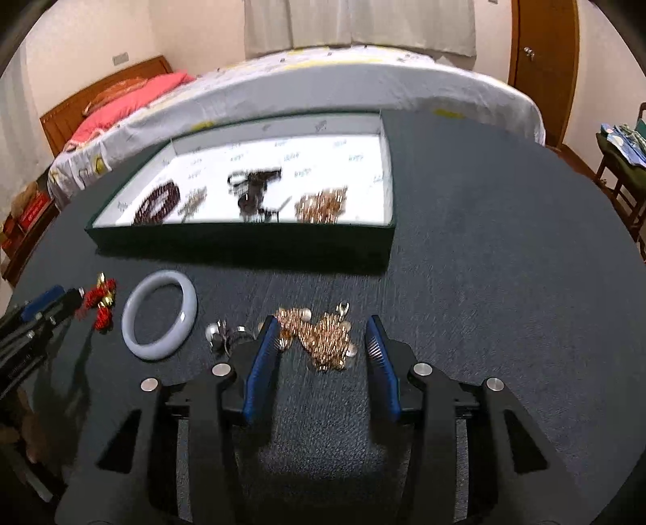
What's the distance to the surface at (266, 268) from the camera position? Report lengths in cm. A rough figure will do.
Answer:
17 centimetres
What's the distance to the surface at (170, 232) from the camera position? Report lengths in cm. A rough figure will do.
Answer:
16 centimetres
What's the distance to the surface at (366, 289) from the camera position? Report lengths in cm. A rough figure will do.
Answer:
15 centimetres
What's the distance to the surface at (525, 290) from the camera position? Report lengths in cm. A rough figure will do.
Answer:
13 centimetres
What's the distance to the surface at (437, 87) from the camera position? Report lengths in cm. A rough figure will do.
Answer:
38 centimetres
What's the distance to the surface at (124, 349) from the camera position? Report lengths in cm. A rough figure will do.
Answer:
13 centimetres
